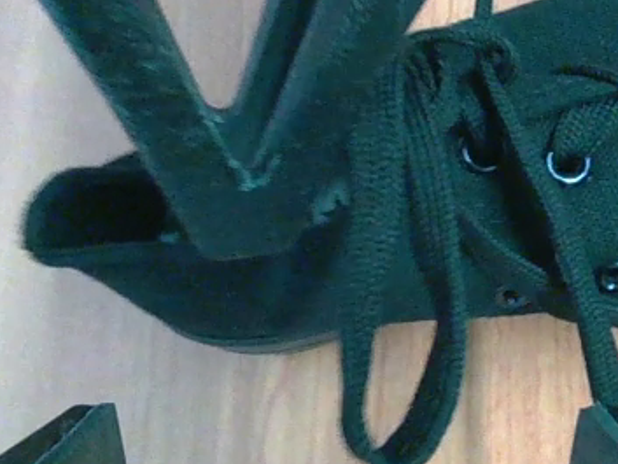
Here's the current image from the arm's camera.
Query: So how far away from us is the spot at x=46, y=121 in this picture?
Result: Estimated at 26.2 centimetres.
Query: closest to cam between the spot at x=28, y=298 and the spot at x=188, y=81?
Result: Should be the spot at x=188, y=81.
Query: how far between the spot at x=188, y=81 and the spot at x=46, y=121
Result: That's roughly 19.1 centimetres.
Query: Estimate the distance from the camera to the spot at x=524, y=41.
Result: 15.1 centimetres.
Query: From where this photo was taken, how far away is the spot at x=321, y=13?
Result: It's roughly 9.0 centimetres from the lens.
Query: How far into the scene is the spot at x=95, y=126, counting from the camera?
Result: The depth is 25.1 centimetres.
